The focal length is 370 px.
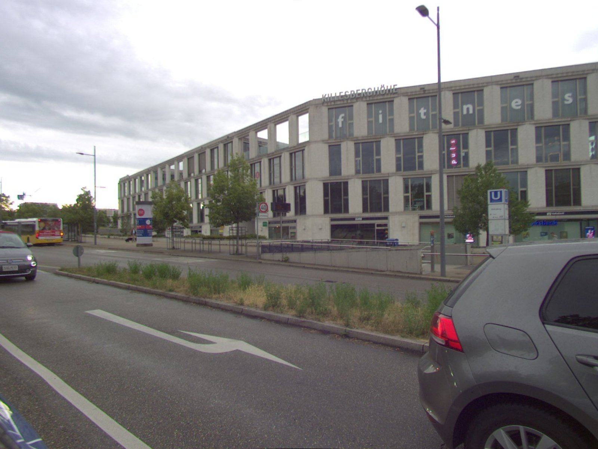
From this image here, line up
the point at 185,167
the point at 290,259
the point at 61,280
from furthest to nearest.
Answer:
the point at 185,167, the point at 290,259, the point at 61,280

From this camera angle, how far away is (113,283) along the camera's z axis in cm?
1031

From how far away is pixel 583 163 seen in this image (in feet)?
108

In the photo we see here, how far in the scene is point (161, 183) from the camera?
2952 inches

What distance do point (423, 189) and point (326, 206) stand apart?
11044mm

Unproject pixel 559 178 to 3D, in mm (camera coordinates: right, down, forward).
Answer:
(23762, -4074, 33891)

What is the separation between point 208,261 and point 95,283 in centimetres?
1067

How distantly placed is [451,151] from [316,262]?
24.9m

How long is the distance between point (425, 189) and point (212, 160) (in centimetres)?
3468

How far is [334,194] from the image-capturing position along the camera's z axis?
132 feet

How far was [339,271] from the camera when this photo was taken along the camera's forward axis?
16.7m

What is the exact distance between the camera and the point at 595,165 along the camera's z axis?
108ft

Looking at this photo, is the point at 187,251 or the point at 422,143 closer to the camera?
the point at 187,251

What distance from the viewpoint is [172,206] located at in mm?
29859

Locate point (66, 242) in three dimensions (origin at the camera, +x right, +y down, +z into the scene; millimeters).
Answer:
(-31053, 2314, 49873)

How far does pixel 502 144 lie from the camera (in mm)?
35629

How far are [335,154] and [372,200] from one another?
785cm

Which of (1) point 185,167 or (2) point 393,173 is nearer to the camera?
(2) point 393,173

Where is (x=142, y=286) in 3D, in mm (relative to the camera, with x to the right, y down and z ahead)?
(-4023, 1550, 9637)

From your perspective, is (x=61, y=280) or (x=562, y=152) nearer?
(x=61, y=280)

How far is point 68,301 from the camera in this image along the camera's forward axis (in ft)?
26.5

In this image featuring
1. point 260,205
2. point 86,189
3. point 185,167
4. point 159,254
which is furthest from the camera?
point 185,167

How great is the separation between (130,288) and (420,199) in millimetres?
32806
